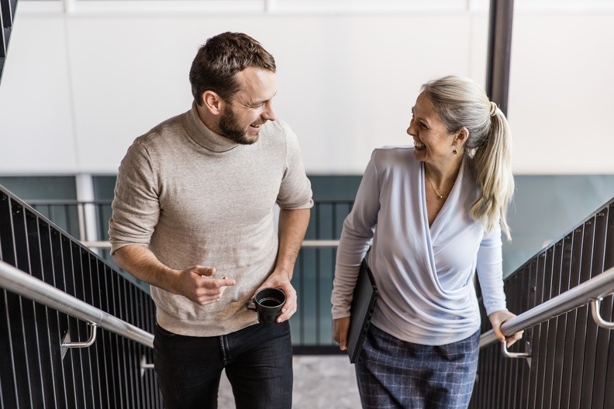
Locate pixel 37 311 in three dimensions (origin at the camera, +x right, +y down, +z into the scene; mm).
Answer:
(-731, 291, 1706)

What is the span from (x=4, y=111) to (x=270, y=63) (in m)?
3.11

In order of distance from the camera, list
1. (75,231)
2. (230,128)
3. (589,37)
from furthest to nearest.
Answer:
(75,231) > (589,37) > (230,128)

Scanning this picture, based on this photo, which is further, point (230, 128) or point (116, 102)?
point (116, 102)

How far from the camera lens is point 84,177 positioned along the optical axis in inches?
177

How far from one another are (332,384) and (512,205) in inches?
71.2

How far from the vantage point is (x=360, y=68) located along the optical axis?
4.02m

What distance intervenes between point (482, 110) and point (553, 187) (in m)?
3.17

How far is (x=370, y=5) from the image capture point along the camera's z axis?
12.9ft

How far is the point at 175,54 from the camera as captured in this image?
4047 millimetres

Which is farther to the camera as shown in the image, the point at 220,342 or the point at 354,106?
the point at 354,106

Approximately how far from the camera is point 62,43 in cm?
399

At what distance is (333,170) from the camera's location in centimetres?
423

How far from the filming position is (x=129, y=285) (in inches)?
102

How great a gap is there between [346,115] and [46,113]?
198cm

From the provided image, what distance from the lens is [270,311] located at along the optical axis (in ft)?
5.66

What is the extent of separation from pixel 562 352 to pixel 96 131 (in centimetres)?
327

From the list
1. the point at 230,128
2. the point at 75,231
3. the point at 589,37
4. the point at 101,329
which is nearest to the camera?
the point at 230,128

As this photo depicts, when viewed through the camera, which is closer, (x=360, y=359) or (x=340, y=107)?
(x=360, y=359)

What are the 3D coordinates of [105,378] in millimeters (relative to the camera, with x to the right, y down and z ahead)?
(-728, 627, 2266)

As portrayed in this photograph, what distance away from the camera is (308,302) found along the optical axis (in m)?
5.26

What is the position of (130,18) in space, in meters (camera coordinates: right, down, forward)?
(-1.11, -1.18, 3.97)

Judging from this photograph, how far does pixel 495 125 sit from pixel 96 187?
3.58m
